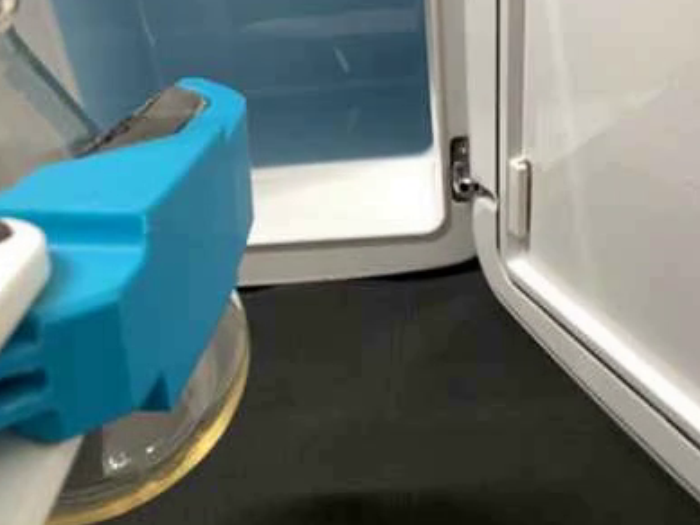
depth from camera for the spot at (522, 87)
Give it in cm. Round it. Leave out the unit.
=> 31
Tell me how far into the scene the spot at (175, 49) sits, measured from the camera. Give it in cm. Round it. Leave out the unit.
=> 57
Camera-to-spot at (690, 231) range in cm? Round it. Leave out the unit.
=> 24
